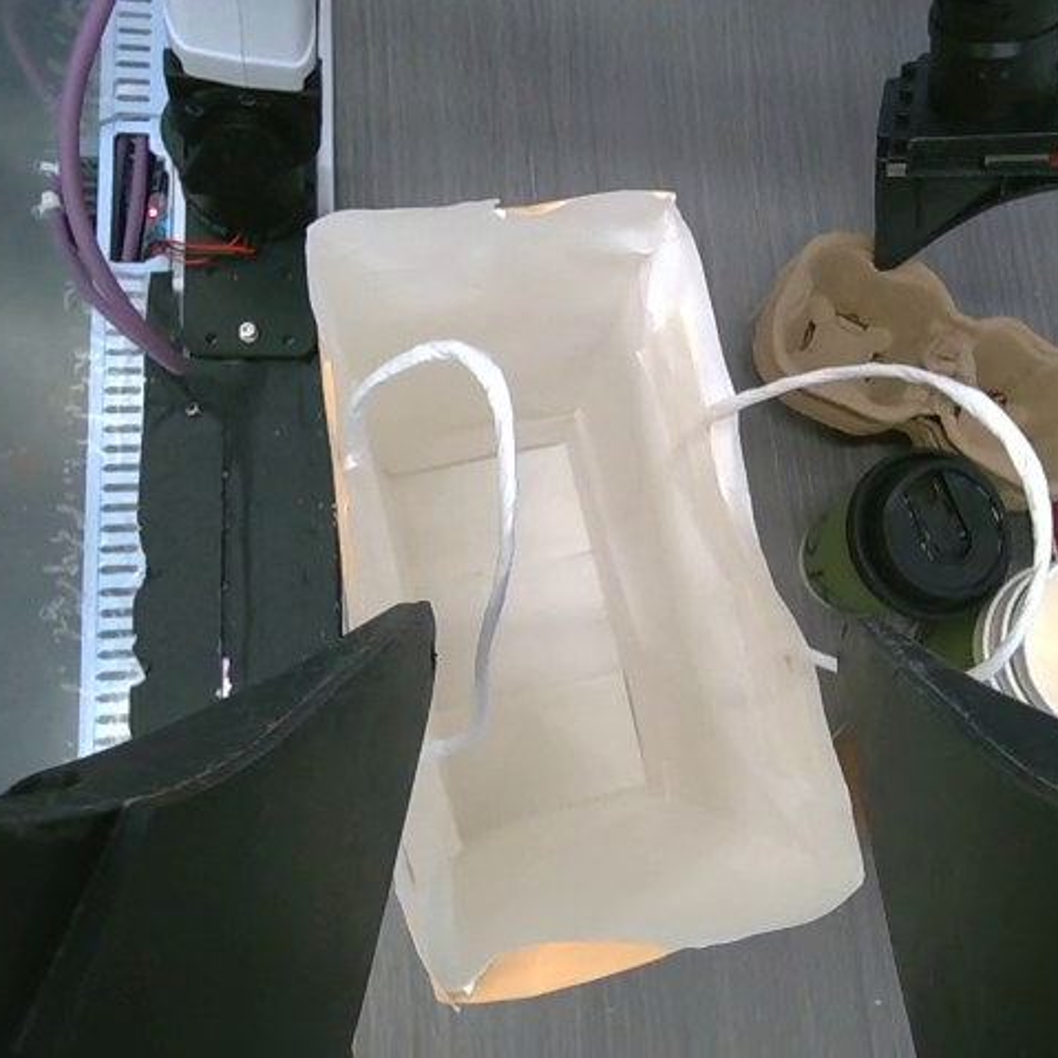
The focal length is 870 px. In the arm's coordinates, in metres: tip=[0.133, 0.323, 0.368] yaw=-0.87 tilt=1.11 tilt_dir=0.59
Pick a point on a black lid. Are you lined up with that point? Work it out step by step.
Black lid: pixel (926, 529)
Where the gripper would land if it went straight down: (499, 694)
Offset right in the picture ≈ 0.198 m
Offset up in the picture ≈ 0.081 m
Picture right, in the arm's axes = (cos(yaw), sin(yaw)) = (cos(-0.87), sin(-0.87)) = (0.645, -0.764)
Picture up, in the arm's axes = (-sin(yaw), cos(yaw)) = (0.764, 0.645)
Move = offset right · picture right + offset up · picture up = 0.198 · (0.645, -0.764) + 0.081 · (0.764, 0.645) = (0.190, -0.099) m
New position = tip + move = (0.133, 0.323) + (0.190, -0.099) = (0.323, 0.224) m
Length of the move = √(0.190² + (-0.099)²) = 0.214 m
Lined up (within 0.02 m)? 0.214 ≥ 0.02, so no
